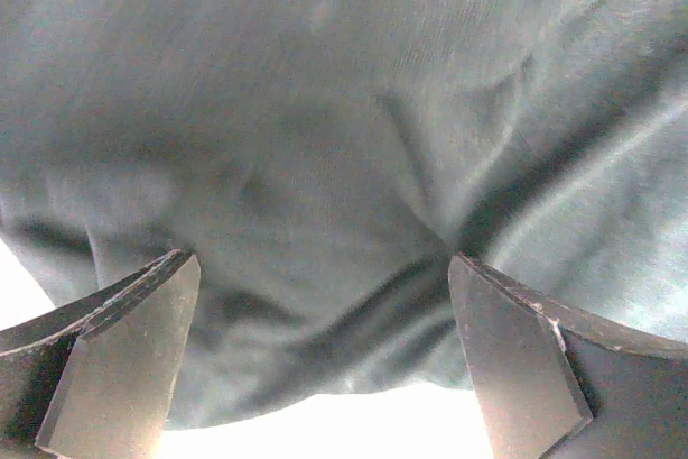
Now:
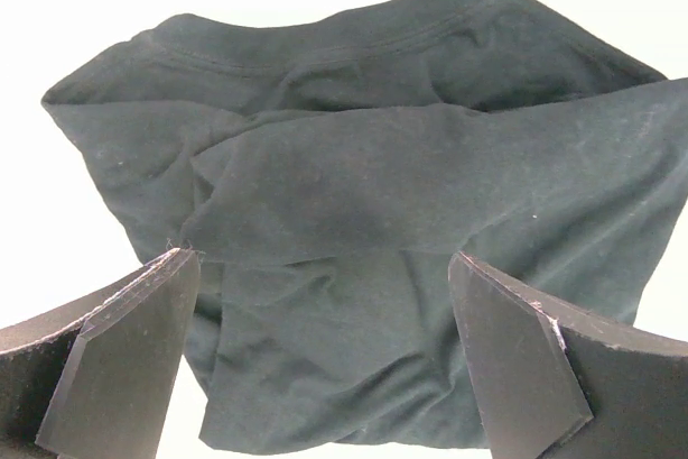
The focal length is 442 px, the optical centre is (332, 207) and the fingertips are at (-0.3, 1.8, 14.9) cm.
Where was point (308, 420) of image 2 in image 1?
[262, 378]
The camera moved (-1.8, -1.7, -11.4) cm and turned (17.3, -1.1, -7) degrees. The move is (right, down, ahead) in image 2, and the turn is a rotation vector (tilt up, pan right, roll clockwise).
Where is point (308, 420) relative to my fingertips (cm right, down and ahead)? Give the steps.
Same point in image 1: (262, 378)
Lens distortion: small
Corrected for the turn = (262, 378) rotated by (-17.3, 1.1, 7) degrees = (225, 544)
Disparity in y = 544 - 420 = 124 px
Pixels from centre = 544 - 207 = 337 px
Depth = (focal length * move down - pixels from centre * move ahead) / disparity = (442 * (-1.7) - 337 * (-11.4)) / 124 = (-751.4 - (-3841.8)) / 124 = 3090.4 / 124 = 24.9 cm
Right of the camera = (x - centre x) * depth / focal length = (308 - 332) * 24.9 / 442 = -1.4 cm
Down from the camera = (y - centre y) * depth / focal length = (420 - 207) * 24.9 / 442 = 12.0 cm
Offset = (right, down, depth) - fingertips = (-1.4, 12.0, 24.9) - (-0.3, 1.8, 14.9) = (-1.1, 10.2, 10.0) cm
Would closing now pinch that exact spot? no
